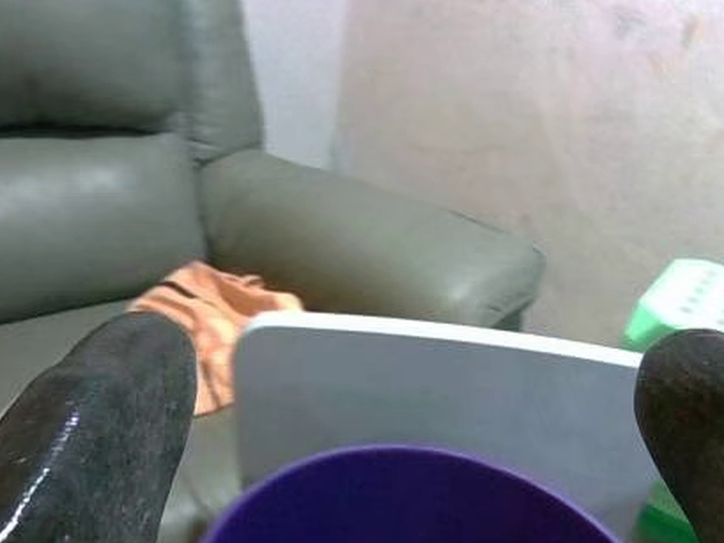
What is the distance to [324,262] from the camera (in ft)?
3.110

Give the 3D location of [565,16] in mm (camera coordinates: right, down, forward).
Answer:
(324, -405, 1153)

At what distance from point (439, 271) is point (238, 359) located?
14.35 inches

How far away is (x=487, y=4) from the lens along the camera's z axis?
1254 mm

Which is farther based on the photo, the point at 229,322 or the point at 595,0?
the point at 595,0

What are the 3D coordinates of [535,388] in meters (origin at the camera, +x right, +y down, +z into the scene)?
(0.145, 0.098, 0.597)

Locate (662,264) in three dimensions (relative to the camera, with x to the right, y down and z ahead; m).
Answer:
(0.459, -0.010, 1.093)

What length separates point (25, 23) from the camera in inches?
35.72

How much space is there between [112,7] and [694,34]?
2.639 feet

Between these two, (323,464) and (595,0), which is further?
(595,0)

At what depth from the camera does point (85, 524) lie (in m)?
0.065

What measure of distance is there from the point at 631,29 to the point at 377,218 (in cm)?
49.2

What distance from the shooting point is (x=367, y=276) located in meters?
0.910

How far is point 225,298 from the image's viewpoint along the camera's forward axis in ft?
3.092

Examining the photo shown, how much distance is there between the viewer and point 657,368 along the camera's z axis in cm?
9.5

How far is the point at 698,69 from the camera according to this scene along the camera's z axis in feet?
3.351

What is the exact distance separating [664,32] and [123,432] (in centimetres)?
113.6

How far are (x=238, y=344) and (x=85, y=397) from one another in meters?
0.519

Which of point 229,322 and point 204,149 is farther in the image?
point 204,149

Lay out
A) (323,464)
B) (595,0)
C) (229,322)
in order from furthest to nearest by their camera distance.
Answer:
1. (595,0)
2. (229,322)
3. (323,464)

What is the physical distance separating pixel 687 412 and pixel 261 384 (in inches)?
20.74

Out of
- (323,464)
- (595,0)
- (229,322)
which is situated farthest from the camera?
(595,0)

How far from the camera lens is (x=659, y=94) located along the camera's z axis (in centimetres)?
106.3
